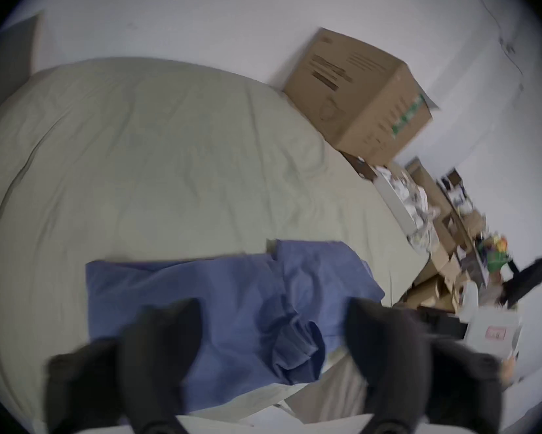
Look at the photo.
[INFO] sensor-to-point [200, 126] distance: 37.0 centimetres
[INFO] far object point [153, 242] vs point [433, 204]: point [433, 204]
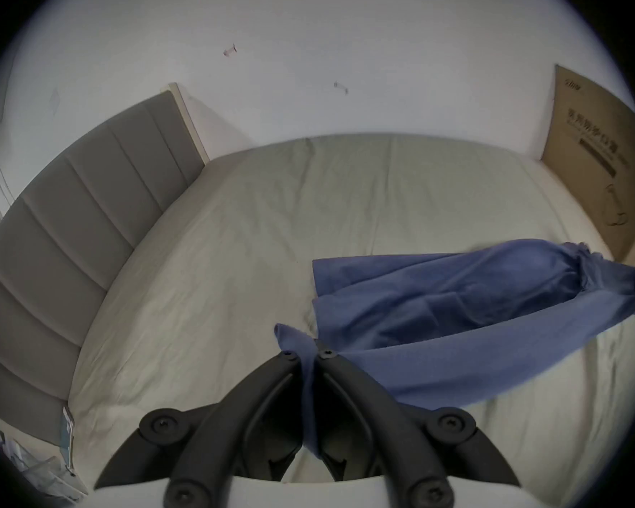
[INFO] sensor-to-point [216, 190] distance: 50.4 centimetres
[INFO] far object point [149, 259] vs point [275, 295]: point [149, 259]
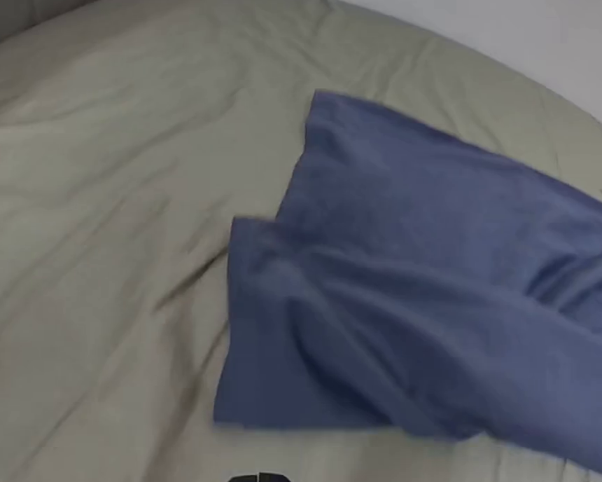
[INFO] sensor-to-point [117, 288] distance: 20.8 centimetres
[INFO] far object point [64, 404] vs point [508, 188]: point [508, 188]
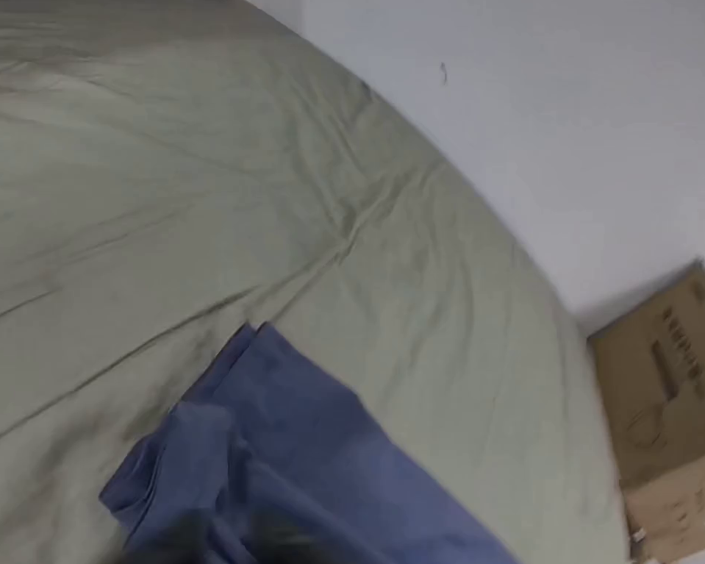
[INFO] sensor-to-point [415, 453] distance: 32.2 centimetres
[INFO] far object point [353, 143] vs point [95, 313]: point [353, 143]
